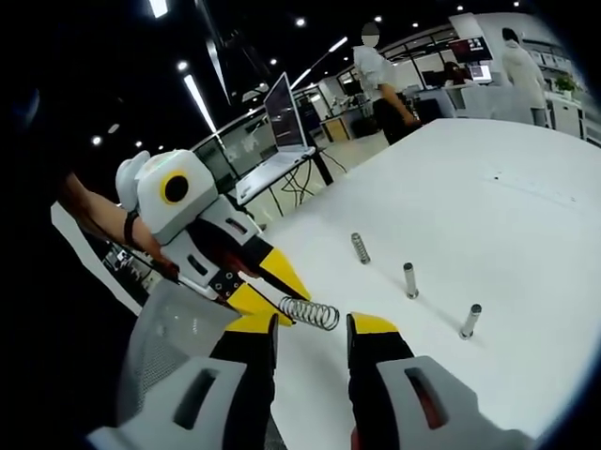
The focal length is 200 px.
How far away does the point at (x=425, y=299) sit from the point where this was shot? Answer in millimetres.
The point at (x=425, y=299) sits about 207 mm away.
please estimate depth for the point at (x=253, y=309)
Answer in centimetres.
12.7 cm from the camera.
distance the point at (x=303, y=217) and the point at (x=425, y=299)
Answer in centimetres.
40.7 cm
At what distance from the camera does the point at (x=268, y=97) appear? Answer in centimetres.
Around 62.4 cm.
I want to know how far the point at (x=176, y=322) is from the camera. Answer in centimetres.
Estimated at 24.4 cm.
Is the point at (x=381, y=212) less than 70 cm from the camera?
yes
